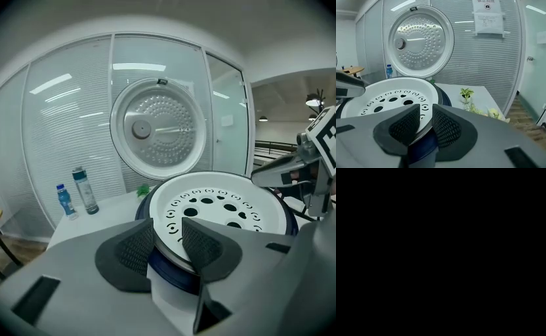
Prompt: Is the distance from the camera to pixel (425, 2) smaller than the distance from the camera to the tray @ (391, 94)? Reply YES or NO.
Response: NO

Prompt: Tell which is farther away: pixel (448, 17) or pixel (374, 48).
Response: Pixel (374, 48) sits farther back.

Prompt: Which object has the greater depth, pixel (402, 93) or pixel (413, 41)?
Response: My answer is pixel (413, 41).

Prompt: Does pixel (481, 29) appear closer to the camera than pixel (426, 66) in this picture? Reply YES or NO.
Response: NO

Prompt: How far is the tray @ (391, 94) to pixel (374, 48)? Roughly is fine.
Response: That's roughly 194 cm.

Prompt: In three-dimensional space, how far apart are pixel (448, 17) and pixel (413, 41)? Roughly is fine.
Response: roughly 78 cm

